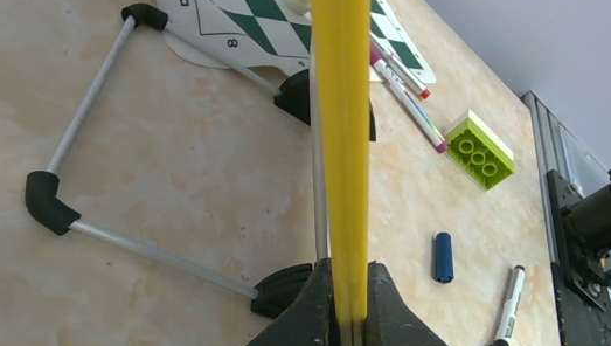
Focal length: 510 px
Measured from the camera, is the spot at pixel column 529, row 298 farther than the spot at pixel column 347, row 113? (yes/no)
Yes.

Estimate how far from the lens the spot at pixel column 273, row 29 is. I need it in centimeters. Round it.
38

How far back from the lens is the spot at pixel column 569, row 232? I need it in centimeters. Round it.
51

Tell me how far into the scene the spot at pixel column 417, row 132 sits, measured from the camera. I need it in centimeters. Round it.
44

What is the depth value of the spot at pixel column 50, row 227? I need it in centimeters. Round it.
19

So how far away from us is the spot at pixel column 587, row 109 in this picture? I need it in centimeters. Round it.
77

